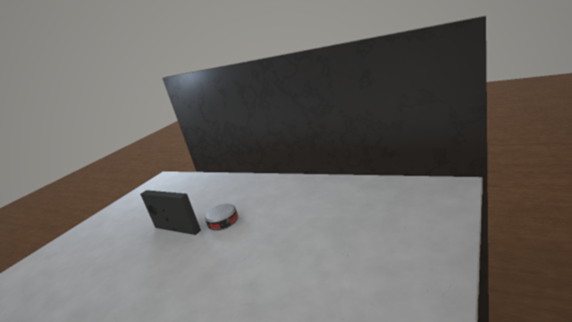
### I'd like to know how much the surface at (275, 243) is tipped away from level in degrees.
0

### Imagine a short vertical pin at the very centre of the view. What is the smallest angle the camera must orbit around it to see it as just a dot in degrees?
68

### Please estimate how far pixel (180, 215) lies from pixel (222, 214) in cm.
10.5

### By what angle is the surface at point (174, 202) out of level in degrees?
89

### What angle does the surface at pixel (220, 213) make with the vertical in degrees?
89

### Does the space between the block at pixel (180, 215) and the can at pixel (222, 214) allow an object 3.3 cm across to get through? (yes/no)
no

